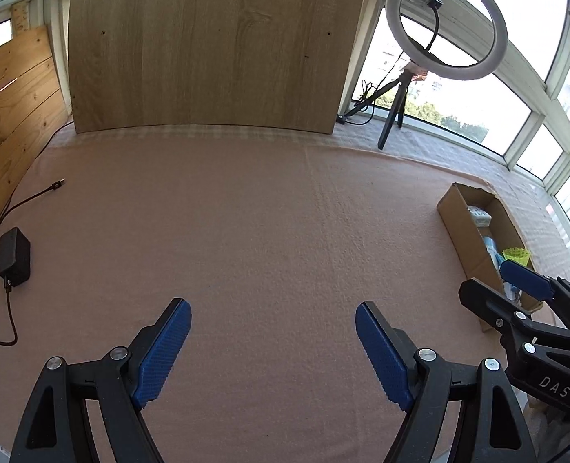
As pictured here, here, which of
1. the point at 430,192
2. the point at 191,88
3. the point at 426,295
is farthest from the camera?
the point at 430,192

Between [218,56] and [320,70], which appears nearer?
[218,56]

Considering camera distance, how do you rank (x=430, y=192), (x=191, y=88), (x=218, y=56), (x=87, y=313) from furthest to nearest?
(x=430, y=192), (x=191, y=88), (x=218, y=56), (x=87, y=313)

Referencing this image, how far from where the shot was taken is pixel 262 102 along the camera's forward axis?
0.417 m

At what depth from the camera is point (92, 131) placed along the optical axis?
360 millimetres

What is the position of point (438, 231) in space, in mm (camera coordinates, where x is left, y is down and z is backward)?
(-264, 0, -375)

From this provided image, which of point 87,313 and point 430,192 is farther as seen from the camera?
point 430,192

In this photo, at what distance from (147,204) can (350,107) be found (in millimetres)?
511

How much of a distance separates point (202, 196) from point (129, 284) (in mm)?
148

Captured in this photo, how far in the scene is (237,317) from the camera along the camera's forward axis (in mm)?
234

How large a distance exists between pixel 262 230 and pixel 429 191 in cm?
35.7

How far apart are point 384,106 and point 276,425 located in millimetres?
757

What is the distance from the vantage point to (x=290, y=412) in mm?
186

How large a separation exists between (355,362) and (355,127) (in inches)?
19.58

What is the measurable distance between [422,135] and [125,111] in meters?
0.761

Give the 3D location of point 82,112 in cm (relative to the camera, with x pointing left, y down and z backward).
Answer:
(38.8, -23.3, -32.6)

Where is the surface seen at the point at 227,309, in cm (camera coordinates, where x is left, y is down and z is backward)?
(5.6, 7.8, -23.6)

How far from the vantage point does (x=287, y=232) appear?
30.9 centimetres

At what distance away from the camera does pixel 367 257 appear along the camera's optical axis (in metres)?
0.311

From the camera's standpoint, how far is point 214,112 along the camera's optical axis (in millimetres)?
411

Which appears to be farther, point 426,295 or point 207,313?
point 426,295

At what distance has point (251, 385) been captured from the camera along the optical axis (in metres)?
0.195

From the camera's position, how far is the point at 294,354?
0.222m
